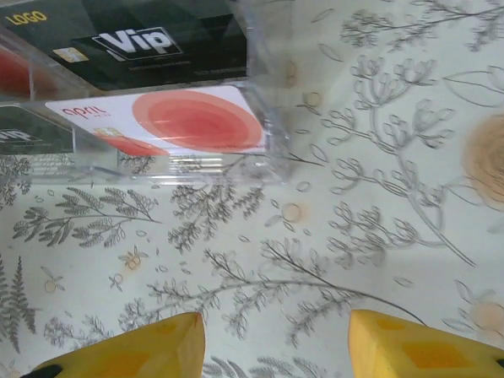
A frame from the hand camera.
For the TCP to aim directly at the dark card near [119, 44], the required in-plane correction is 58 millimetres left and 74 millimetres up.
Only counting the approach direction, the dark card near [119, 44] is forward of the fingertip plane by 68 millimetres.
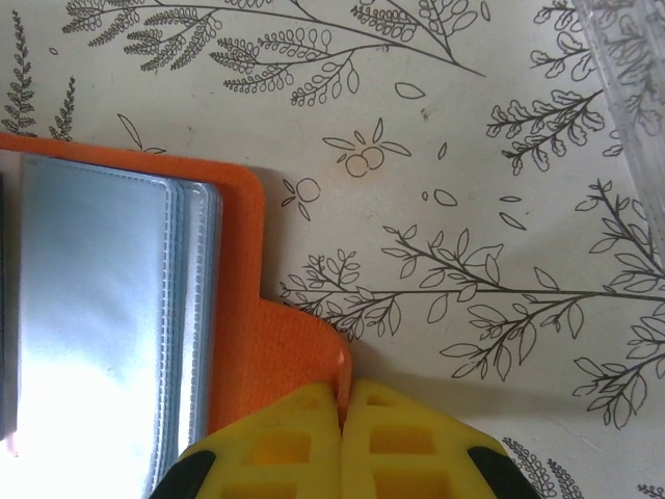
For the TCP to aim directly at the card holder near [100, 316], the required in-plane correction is 61 millimetres left and 13 millimetres up.
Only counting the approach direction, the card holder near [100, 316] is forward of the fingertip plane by 17 millimetres.
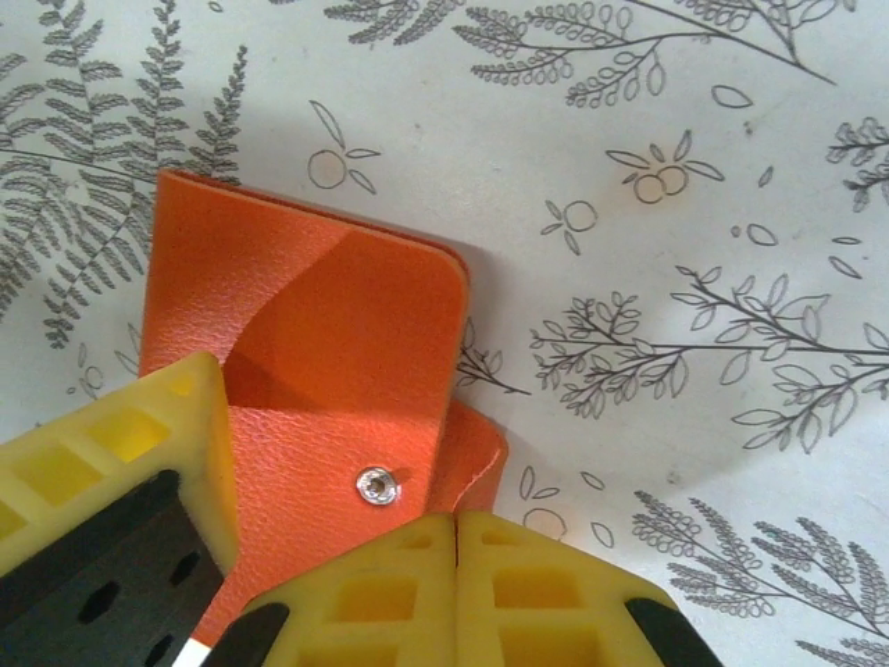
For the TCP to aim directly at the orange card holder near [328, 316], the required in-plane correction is 25 millimetres left and 29 millimetres up.
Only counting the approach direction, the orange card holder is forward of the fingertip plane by 30 millimetres.
